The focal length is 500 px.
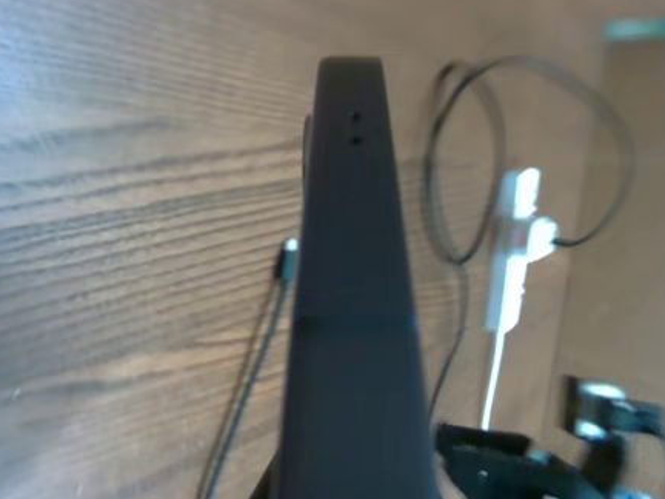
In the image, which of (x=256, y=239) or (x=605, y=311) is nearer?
(x=256, y=239)

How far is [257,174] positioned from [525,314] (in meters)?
0.599

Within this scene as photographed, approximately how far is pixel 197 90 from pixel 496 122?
0.400 m

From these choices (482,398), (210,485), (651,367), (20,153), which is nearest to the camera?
(20,153)

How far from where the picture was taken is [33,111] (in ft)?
0.687

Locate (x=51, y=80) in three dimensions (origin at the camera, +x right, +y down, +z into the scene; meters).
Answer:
(-0.116, -0.070, 0.213)

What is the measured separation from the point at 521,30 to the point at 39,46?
1.740ft

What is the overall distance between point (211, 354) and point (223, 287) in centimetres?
4.1

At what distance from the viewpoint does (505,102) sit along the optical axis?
22.63 inches

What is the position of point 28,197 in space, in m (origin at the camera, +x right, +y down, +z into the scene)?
(-0.126, -0.021, 0.213)

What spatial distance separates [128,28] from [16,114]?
65 mm

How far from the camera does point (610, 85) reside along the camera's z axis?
870 millimetres

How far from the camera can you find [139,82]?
0.242 meters

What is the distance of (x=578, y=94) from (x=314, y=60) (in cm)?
62.9

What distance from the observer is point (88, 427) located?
249 mm

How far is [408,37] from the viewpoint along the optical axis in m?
0.406

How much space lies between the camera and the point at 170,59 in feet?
0.826

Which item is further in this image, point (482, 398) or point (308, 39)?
point (482, 398)

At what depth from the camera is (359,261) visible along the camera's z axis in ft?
0.244

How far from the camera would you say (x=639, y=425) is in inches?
13.19

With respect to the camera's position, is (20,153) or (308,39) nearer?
(20,153)

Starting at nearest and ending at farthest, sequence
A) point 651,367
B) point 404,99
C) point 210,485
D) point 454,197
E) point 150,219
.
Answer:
point 150,219
point 210,485
point 404,99
point 454,197
point 651,367

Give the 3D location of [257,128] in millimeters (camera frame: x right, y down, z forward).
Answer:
(-44, -72, 301)
